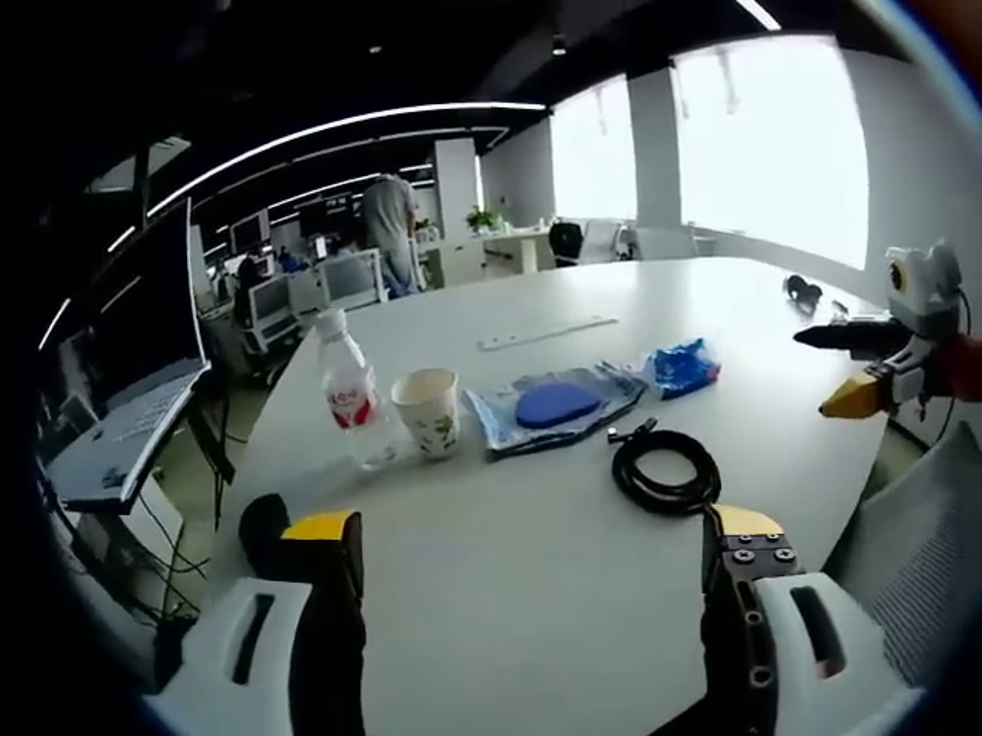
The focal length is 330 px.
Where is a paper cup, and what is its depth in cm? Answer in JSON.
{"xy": [434, 436], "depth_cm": 32.0}
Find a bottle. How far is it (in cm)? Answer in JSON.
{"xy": [359, 413], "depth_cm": 29.0}
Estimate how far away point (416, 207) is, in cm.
245.4
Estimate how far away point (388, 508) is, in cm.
28.0
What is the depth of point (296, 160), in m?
3.23
